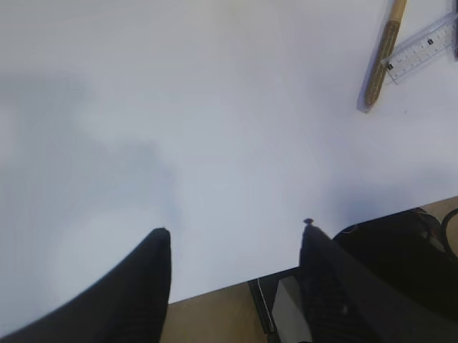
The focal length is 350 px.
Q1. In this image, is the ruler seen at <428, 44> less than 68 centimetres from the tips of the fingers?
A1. Yes.

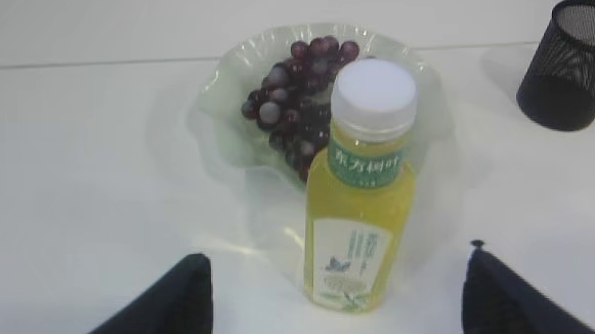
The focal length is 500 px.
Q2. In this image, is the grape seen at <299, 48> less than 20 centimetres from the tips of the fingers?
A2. No.

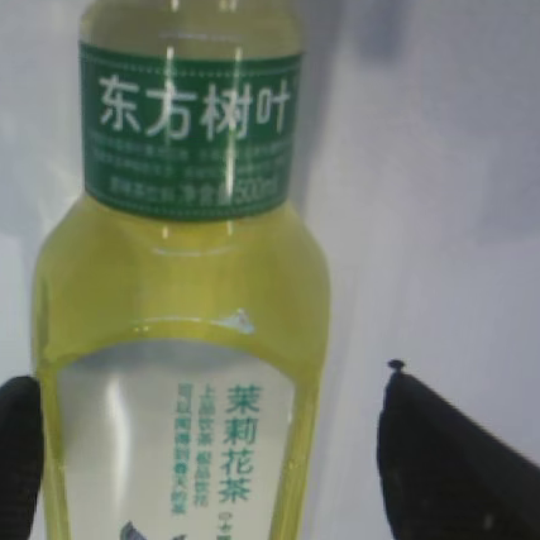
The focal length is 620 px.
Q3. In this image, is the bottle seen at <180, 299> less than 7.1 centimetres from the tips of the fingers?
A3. Yes.

